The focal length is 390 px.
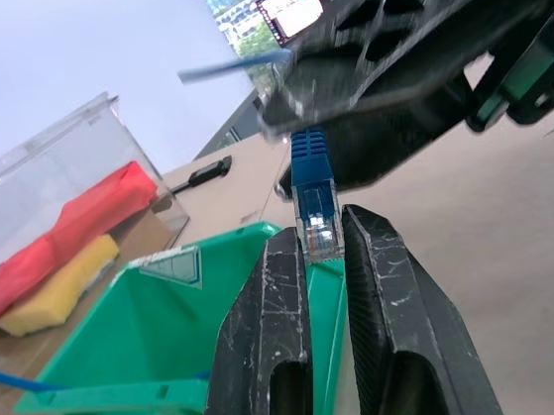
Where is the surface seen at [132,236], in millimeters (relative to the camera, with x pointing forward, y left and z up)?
(435, 160, -32)

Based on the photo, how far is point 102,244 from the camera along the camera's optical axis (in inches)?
15.71

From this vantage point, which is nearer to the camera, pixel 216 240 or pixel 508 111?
pixel 508 111

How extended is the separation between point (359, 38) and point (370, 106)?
0.56 inches

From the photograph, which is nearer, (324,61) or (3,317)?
(324,61)

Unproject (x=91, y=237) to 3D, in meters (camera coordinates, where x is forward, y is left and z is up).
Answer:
(0.394, 0.186, -0.030)

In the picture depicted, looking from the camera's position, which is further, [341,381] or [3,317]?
[3,317]

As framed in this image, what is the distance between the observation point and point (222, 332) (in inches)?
2.53

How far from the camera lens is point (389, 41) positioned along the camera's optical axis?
0.243 ft

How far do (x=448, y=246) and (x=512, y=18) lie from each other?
0.612ft

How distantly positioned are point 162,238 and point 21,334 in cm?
18.0

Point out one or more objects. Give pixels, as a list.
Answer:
- thin bright blue cable (312, 195)

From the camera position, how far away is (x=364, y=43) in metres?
0.07

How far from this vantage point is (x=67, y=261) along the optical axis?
1.201 ft

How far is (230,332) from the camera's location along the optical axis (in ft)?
0.21

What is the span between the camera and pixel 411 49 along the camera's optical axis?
0.235ft

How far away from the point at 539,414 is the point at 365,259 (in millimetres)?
136

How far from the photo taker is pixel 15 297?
0.33m
